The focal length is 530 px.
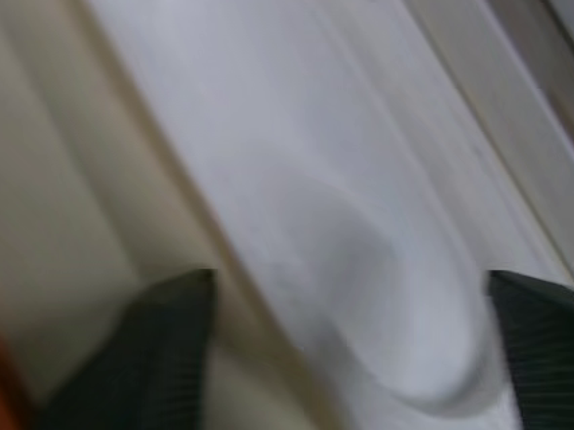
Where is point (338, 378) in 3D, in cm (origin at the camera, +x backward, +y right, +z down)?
(-10.9, 1.1, 3.4)

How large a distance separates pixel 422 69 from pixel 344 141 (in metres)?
0.042

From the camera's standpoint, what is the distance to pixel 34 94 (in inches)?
4.15

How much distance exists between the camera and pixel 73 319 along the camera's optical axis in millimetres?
93

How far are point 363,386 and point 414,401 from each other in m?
0.016

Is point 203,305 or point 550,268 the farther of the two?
point 550,268

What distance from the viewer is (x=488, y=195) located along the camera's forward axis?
0.531 feet

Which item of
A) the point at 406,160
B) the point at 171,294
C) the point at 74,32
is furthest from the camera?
the point at 406,160

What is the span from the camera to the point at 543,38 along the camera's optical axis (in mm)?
226

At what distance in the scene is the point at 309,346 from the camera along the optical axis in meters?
0.108

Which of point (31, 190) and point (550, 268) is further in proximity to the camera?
point (550, 268)

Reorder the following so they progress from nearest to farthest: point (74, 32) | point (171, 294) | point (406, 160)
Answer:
point (171, 294)
point (74, 32)
point (406, 160)

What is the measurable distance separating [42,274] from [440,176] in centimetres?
11.0

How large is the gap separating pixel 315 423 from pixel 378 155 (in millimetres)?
74

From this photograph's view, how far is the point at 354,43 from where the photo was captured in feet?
0.505

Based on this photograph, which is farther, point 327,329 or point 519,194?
point 519,194

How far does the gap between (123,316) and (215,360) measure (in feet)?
0.089

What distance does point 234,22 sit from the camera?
0.441ft

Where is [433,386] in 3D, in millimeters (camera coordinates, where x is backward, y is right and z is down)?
(-126, 36, 42)

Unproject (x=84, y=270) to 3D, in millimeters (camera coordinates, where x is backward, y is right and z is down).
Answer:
(-97, -37, 10)

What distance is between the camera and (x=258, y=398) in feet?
0.338

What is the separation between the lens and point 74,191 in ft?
0.335

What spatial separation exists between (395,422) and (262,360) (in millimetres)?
34
